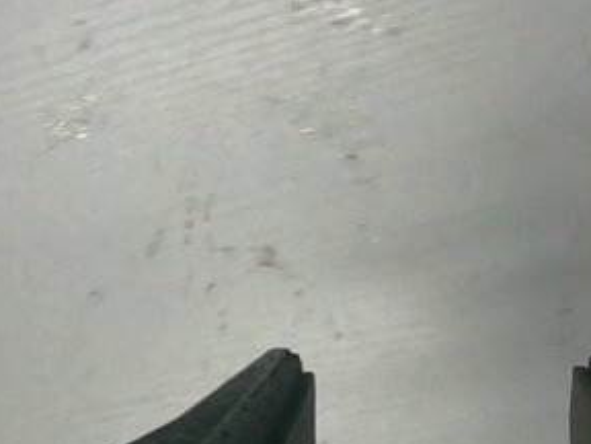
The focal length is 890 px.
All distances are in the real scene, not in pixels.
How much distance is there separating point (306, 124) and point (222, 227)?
3.5cm

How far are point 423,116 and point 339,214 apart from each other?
0.109ft

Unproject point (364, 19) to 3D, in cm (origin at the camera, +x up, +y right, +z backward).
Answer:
(5.0, 1.8, -22.3)

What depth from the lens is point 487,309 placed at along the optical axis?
22.8cm

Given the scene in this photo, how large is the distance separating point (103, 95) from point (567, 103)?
0.12 m

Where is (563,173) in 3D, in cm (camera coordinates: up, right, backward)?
(1.2, 6.8, -21.8)

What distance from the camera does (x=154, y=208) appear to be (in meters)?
0.24

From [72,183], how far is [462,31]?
4.26 inches

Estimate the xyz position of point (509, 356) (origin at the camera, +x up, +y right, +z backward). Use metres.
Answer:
(-0.035, 0.056, -0.228)

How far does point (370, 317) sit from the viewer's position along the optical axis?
0.770 ft

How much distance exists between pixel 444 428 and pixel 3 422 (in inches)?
4.80

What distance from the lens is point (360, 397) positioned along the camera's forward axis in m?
0.24

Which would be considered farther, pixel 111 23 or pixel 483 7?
pixel 111 23

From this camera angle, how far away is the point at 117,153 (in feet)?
0.79

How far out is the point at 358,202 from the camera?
0.23 m

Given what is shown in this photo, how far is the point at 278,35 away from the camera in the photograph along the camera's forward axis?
22.8 cm

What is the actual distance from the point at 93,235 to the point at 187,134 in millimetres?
37

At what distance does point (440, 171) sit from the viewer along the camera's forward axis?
0.23 m

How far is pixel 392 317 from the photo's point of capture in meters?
0.23

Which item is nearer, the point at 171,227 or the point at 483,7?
the point at 483,7
